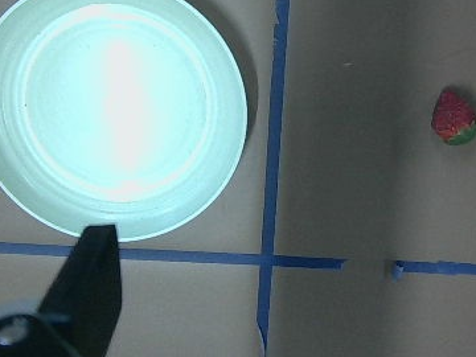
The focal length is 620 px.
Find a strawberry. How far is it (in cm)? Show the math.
Location: (455, 118)
Endpoints: (436, 102), (473, 139)
Size in the image = sqrt((473 - 436)**2 + (139 - 102)**2) = 52 px
Actual size ~ 3.7 cm
Distance from the camera = focal length * actual size / size in the image = 620 * 3.7 / 52 = 44.1 cm
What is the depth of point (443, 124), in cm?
44.3
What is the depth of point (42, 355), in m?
0.094
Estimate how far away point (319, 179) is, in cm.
47.7
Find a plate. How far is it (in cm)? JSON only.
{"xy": [109, 113], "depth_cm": 46.0}
